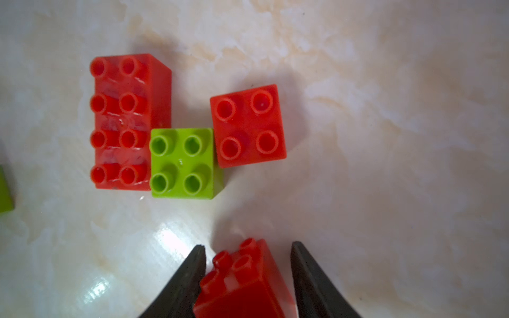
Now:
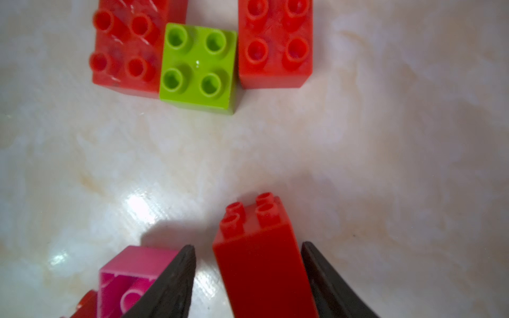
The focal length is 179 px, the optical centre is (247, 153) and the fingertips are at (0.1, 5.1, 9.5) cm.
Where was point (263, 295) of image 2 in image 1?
out of view
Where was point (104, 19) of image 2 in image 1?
[99, 138]
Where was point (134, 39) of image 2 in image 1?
[125, 150]
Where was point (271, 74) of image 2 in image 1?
[248, 162]
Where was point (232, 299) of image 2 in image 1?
out of view
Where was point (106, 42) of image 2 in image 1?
[103, 155]
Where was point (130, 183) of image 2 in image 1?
[139, 262]
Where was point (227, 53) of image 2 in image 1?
[205, 150]
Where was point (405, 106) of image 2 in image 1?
[393, 161]
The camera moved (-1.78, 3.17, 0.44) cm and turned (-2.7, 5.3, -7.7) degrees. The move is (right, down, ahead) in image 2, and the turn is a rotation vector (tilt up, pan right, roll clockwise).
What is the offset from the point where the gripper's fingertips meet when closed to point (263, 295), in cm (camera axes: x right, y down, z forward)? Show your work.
Same point in image 1: out of view, so can't triangulate
Estimated depth ≈ 7.6 cm
Right of the camera ≈ 0.7 cm
Down from the camera ≈ 5.7 cm
Offset = (right, down, depth) - fingertips = (0.7, 5.7, 7.6) - (0.1, 5.1, 9.5) = (0.6, 0.6, -1.9) cm
Between the fingers? yes
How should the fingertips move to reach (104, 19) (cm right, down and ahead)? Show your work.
Same point in image 1: (99, 138)
Lens distortion: small, but non-square pixels can throw off triangulation
Estimated depth ≈ 7.8 cm
Right of the camera ≈ -6.3 cm
Down from the camera ≈ -5.5 cm
Offset = (right, down, depth) - fingertips = (-6.3, -5.5, 7.8) - (0.1, 5.1, 9.5) = (-6.4, -10.6, -1.7) cm
Between the fingers? no
